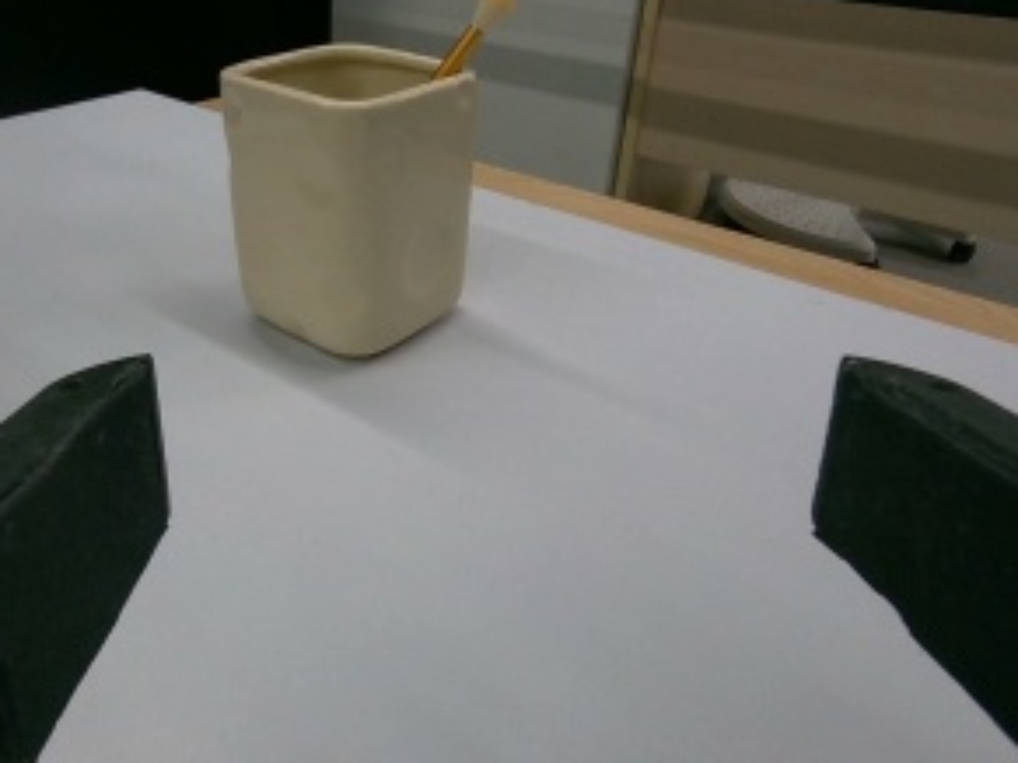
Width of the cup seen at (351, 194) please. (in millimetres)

94 millimetres

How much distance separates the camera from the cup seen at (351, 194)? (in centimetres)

26.8 centimetres

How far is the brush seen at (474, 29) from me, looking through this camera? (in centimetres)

29.0 centimetres

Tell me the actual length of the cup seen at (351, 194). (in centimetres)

13.7 centimetres

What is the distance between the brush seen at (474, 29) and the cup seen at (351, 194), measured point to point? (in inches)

3.3 inches

